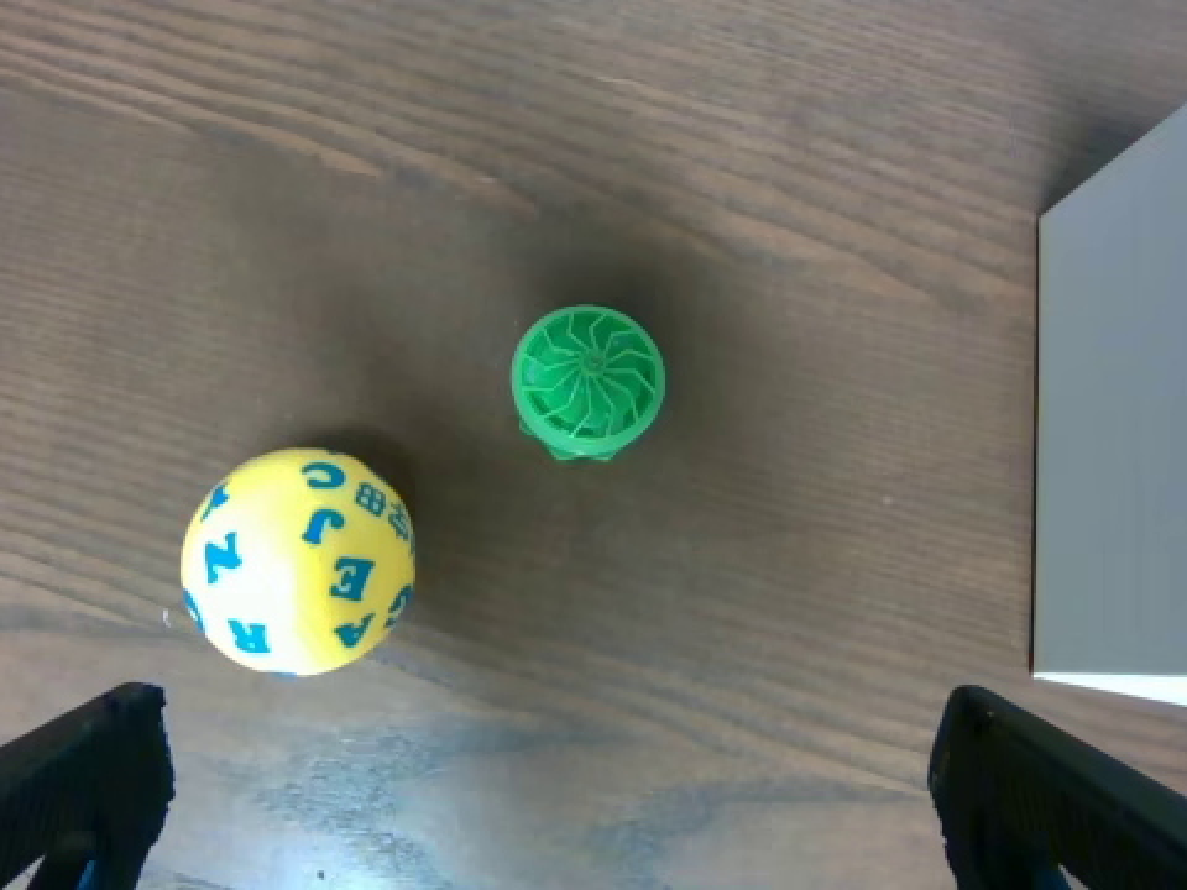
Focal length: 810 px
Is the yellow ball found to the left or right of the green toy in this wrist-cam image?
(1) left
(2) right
(1)
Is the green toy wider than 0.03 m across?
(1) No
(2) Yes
(2)
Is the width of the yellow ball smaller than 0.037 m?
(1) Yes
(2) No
(2)
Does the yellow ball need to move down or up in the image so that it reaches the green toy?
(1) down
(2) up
(2)
